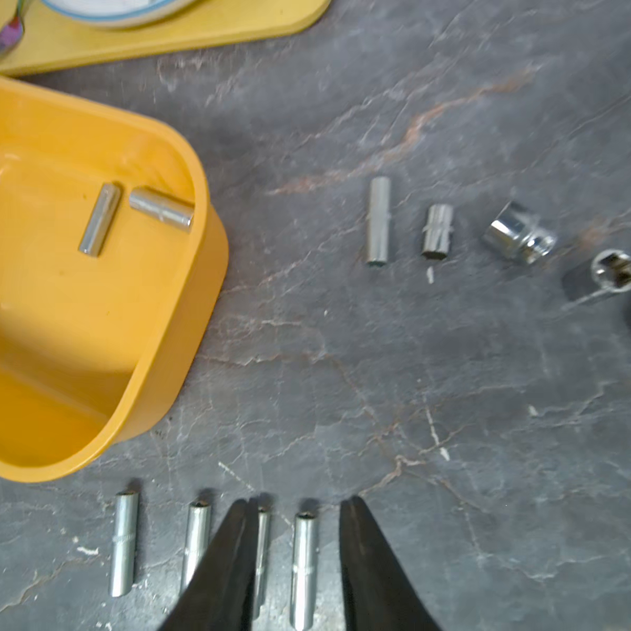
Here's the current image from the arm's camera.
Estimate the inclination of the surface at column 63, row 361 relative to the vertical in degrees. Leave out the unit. 89
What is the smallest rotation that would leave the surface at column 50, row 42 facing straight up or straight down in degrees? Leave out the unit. 0
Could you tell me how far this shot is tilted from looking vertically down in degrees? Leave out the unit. 13
